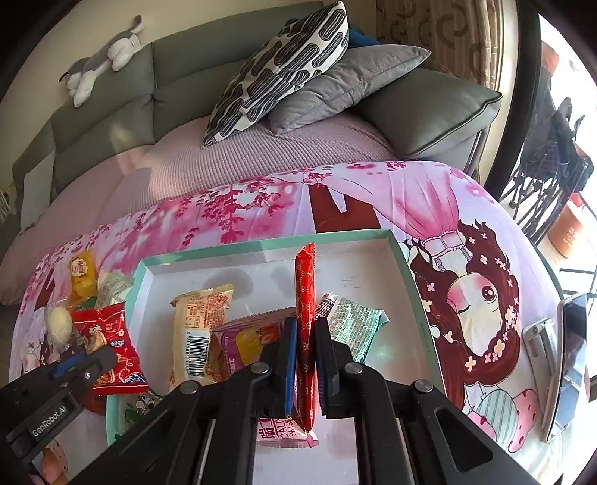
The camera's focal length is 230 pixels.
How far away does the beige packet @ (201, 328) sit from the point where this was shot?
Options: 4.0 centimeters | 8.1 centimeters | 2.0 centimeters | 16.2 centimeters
16.2 centimeters
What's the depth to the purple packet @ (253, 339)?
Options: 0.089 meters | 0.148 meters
0.148 meters
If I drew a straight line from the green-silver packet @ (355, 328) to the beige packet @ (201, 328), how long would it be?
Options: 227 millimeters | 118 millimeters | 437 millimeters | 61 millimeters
118 millimeters
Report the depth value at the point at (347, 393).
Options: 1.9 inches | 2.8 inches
2.8 inches
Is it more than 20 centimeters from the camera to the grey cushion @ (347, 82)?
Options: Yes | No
Yes
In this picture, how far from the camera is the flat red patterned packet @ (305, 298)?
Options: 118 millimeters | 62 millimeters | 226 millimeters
118 millimeters
